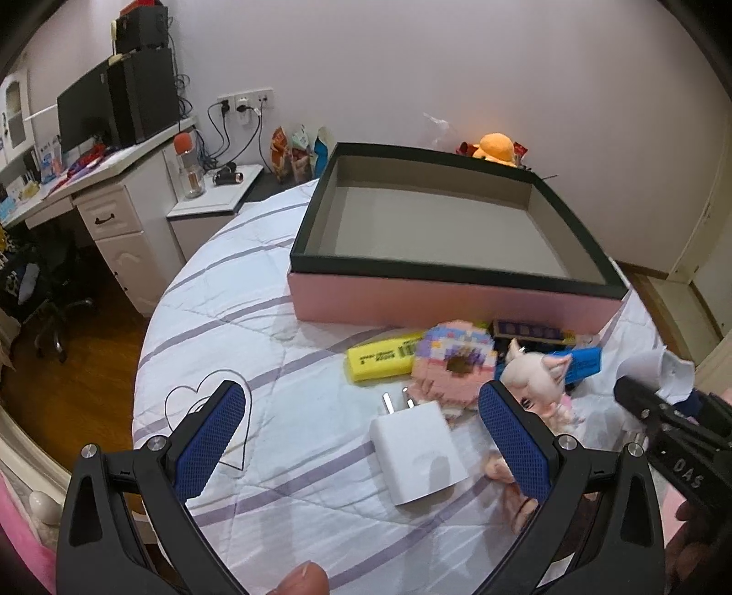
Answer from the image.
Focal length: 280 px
How much more depth does the point at [304, 231] have than the point at [202, 390]?
Answer:
around 0.036 m
How far is the point at [375, 79] from where the picture was taken?
Answer:
around 0.839 m
Check whether the distance from the camera to the point at [386, 129] exceeds 0.7 m. Reply YES or NO.
Answer:
YES
Guess how far the point at [278, 104] is from the lens.
Answer:
around 0.907 m
The point at [425, 457] — depth?
Answer:
around 0.127 m
